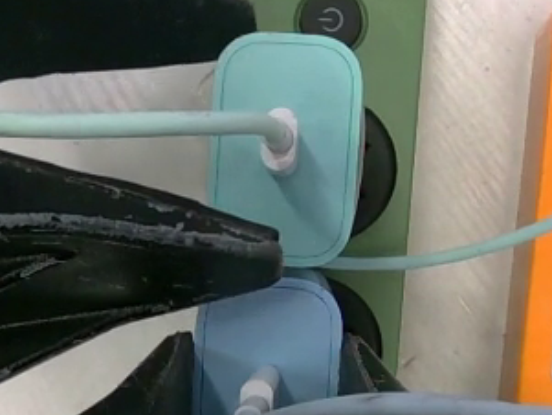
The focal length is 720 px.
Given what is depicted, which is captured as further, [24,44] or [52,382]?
[52,382]

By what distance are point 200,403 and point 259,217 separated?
0.120 feet

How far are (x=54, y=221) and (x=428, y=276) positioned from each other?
0.435 feet

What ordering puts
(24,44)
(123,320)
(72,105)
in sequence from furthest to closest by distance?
1. (72,105)
2. (24,44)
3. (123,320)

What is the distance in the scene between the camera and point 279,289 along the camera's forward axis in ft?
0.44

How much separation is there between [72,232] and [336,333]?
58mm

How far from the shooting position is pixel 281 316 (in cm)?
13.3

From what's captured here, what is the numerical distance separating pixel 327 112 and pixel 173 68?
3.82 inches

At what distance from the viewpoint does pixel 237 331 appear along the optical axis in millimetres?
133

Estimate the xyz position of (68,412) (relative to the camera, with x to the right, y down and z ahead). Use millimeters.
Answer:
(-66, 65, 223)

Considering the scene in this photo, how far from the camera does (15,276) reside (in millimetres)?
101

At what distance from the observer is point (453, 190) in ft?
0.66

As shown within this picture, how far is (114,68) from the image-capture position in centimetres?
14.7

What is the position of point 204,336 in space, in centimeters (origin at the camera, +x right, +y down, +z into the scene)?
(-1.3, 2.4, 13.4)

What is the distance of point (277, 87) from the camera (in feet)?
0.44

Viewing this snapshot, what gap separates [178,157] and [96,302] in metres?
0.11

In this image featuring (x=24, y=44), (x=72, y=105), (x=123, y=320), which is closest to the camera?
(x=123, y=320)

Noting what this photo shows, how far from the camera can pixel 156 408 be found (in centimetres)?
10.2

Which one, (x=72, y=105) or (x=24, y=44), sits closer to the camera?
(x=24, y=44)

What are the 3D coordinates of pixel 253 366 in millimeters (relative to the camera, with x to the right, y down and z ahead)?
(-4, 30, 133)

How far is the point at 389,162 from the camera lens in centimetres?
16.9

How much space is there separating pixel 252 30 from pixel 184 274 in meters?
0.06
